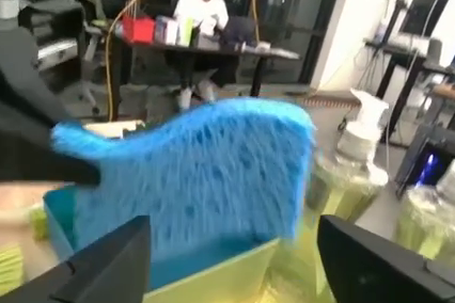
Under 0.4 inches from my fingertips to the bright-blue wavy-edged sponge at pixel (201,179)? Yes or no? no
